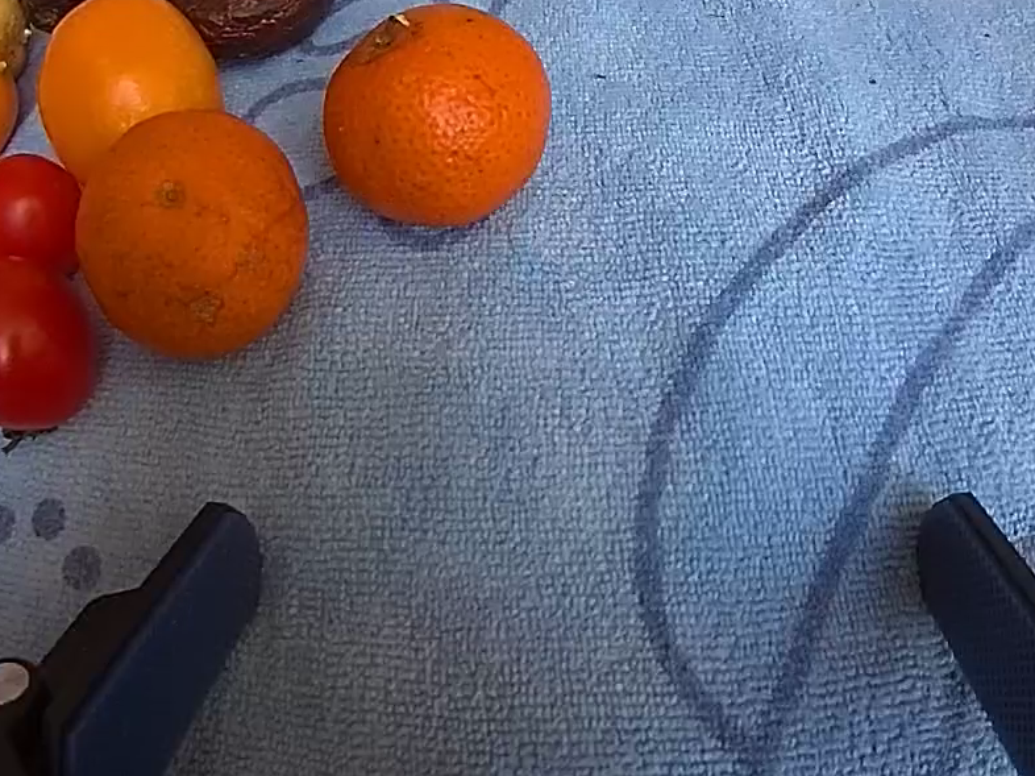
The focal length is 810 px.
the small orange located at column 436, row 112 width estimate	3.7 cm.
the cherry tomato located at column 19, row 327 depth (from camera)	10.4 cm.
